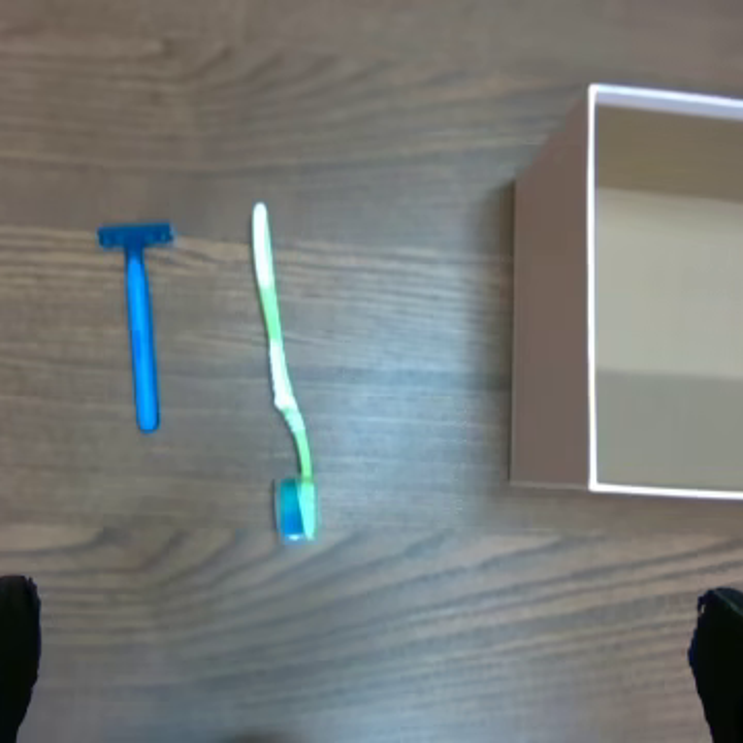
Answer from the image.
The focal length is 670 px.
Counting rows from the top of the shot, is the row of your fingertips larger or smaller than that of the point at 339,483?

Larger

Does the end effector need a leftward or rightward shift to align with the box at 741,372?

Right

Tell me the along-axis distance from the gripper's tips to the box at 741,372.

Around 11.7 inches

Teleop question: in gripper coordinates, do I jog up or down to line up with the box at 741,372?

Down

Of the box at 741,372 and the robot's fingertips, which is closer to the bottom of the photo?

The robot's fingertips

